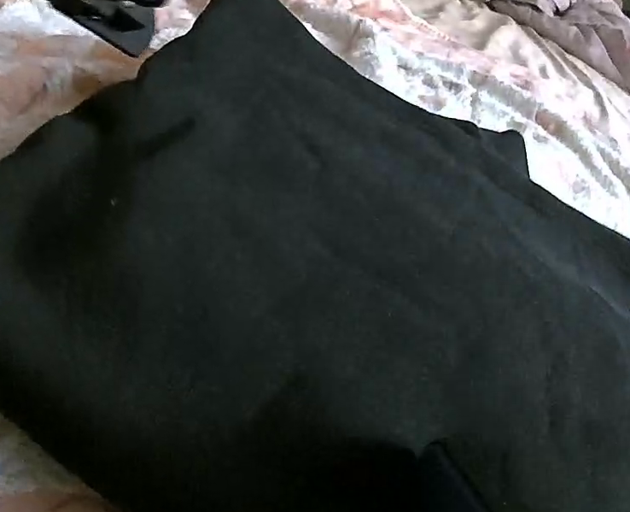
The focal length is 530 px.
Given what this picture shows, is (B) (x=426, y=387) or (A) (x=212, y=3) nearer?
(B) (x=426, y=387)

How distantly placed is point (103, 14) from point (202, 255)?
0.234 feet

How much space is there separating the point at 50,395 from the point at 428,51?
0.418m

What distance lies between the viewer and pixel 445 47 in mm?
448

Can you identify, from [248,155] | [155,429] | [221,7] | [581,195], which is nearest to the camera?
[155,429]

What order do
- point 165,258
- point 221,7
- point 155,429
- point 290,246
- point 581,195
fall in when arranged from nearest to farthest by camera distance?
1. point 155,429
2. point 165,258
3. point 290,246
4. point 221,7
5. point 581,195

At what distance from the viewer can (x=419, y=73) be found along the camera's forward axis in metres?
0.366

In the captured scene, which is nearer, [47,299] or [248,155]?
[47,299]

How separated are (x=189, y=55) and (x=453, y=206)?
11.6 centimetres

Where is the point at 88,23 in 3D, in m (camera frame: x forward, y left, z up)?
(0.124, 0.059, 0.065)

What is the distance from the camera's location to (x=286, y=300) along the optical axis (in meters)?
0.130

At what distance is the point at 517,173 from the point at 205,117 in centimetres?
15.1

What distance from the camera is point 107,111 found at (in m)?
0.166

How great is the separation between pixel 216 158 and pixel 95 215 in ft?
0.153

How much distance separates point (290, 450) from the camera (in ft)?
0.348

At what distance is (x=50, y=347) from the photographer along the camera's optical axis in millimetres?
105

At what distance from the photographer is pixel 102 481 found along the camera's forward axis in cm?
9.8

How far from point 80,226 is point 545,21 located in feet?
2.855

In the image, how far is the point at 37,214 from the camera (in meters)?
0.129

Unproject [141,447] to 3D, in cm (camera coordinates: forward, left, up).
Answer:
(9.9, 3.5, -4.0)

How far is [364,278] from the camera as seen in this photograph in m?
0.147

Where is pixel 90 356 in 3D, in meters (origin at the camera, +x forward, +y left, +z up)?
(0.106, 0.049, -0.022)

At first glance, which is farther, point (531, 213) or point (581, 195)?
point (581, 195)
